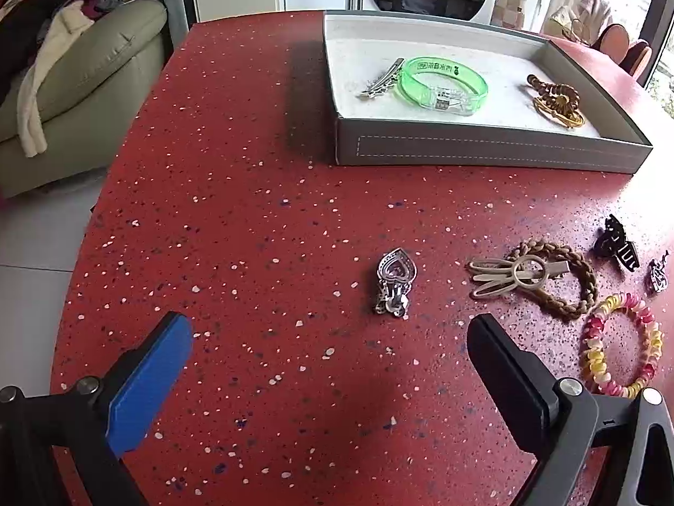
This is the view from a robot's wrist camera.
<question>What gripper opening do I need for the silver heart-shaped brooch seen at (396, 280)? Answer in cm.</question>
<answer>roughly 1.7 centimeters</answer>
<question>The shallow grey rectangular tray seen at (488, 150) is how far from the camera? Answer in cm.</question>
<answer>roughly 19.4 centimeters</answer>
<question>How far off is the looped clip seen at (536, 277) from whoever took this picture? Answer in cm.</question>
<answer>roughly 14.5 centimeters</answer>
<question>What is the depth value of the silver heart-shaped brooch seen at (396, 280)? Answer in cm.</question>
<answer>roughly 15.0 centimeters</answer>
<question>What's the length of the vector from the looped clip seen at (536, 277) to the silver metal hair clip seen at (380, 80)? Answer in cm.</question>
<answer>roughly 18.9 centimeters</answer>
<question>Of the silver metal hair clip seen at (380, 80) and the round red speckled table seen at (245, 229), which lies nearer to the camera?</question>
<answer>the round red speckled table</answer>
